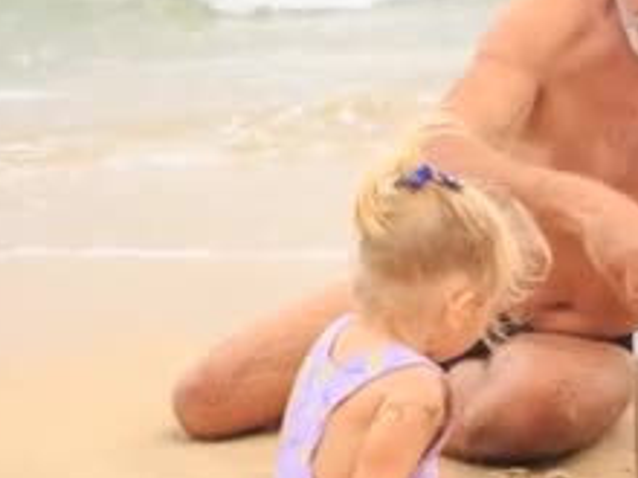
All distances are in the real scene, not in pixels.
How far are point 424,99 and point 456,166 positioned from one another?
4.06 metres

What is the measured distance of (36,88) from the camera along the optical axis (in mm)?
8108

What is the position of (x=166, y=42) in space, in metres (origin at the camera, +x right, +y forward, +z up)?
(-0.71, 9.47, 0.91)

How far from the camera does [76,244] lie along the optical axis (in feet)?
18.6

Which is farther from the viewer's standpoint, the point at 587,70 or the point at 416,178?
the point at 587,70

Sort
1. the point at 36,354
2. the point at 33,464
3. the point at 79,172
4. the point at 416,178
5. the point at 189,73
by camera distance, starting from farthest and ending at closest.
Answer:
1. the point at 189,73
2. the point at 79,172
3. the point at 36,354
4. the point at 33,464
5. the point at 416,178

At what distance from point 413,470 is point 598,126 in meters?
1.24

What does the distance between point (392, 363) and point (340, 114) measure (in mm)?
4510

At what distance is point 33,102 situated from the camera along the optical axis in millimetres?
7753

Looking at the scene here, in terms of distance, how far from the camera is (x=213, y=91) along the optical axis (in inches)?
320

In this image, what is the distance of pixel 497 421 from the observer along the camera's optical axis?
407 cm

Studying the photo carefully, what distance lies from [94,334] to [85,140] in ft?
7.25

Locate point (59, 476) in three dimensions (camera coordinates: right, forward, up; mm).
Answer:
(-499, 3951, -458)

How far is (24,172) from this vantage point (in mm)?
6535

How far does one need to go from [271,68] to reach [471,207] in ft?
18.7

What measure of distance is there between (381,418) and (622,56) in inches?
50.5

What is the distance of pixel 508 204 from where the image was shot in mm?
3650

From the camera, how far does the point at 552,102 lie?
4.17 m

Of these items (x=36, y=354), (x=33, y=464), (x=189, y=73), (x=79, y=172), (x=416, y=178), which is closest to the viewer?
(x=416, y=178)

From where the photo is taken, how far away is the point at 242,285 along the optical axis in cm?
536

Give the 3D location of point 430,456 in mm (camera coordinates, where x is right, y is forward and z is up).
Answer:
(175, 3198, -341)

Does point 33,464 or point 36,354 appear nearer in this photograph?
point 33,464

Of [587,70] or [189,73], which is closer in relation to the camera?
[587,70]
